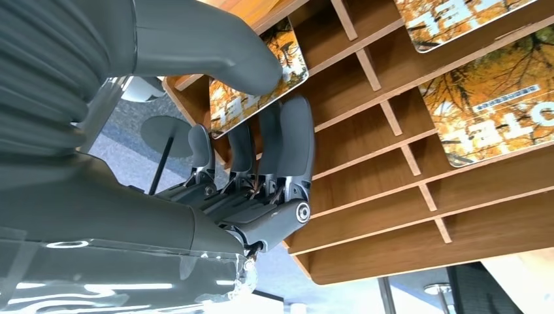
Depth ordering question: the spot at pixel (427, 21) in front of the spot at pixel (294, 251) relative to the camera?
Yep

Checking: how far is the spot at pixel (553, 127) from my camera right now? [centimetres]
Approx. 8.5 centimetres

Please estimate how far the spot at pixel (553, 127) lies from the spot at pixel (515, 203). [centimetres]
Approx. 5.7 centimetres

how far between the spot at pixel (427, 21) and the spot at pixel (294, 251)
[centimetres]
Approx. 12.8 centimetres

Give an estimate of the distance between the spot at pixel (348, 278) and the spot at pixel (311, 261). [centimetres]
Approx. 2.5 centimetres

